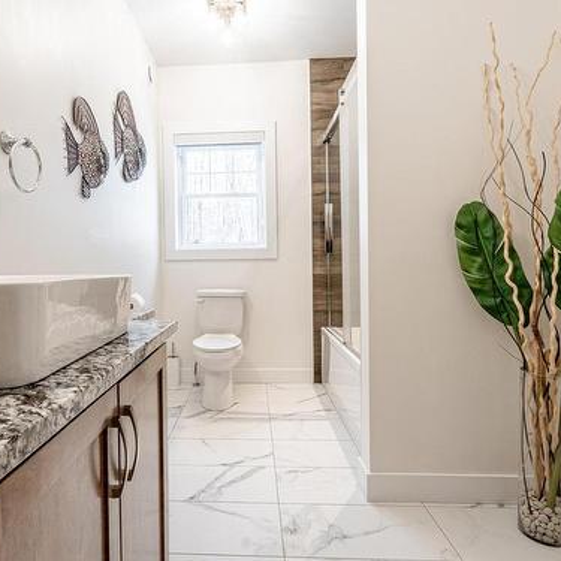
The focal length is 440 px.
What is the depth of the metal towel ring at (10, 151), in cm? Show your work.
Edges: (7, 132), (27, 193)
Actual size ≈ 20.4 cm
Size in the image = sqrt((27 - 7)^2 + (193 - 132)^2) = 64 px
Distance = focal length * actual size / size in the image = 440 * 20.4 / 64 = 140.2 cm
